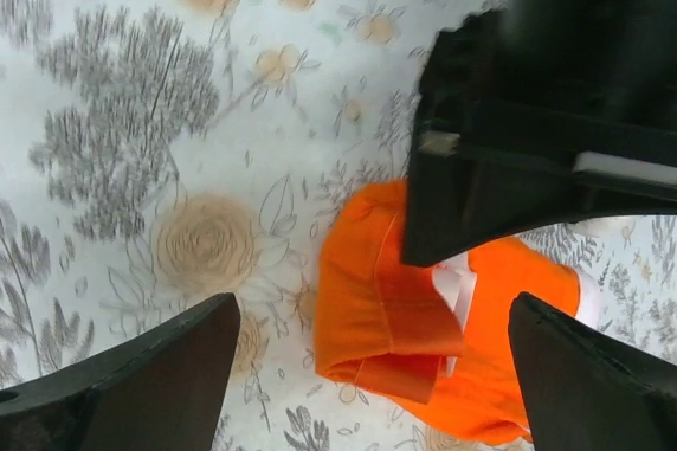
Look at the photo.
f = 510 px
- my fingertips and the floral cloth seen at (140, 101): how far apart?
- 115 millimetres
